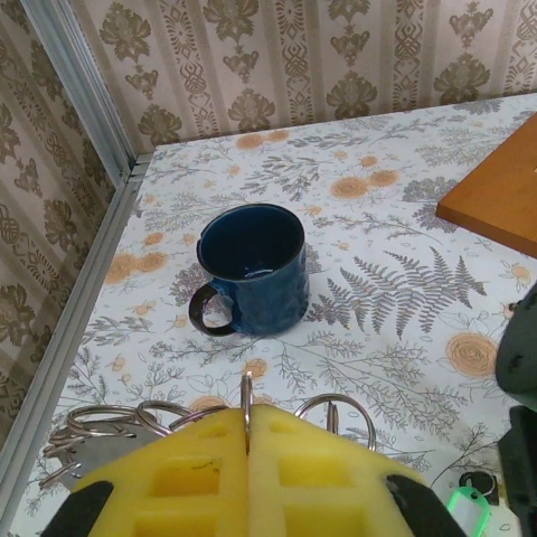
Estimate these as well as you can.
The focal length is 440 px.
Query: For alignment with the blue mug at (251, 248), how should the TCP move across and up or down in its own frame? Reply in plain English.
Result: The sideways and vertical offset from the gripper's axis to the blue mug at (251, 248) is 0.6 centimeters right and 8.7 centimeters down.
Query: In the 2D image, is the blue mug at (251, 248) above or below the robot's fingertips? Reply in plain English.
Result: The blue mug at (251, 248) appears above the robot's fingertips in the 2D image.
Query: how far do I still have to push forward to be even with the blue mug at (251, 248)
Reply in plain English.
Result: For the fingertips to be even with the blue mug at (251, 248), the arm must advance 30.0 centimeters.
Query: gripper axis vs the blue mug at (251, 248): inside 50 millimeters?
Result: no
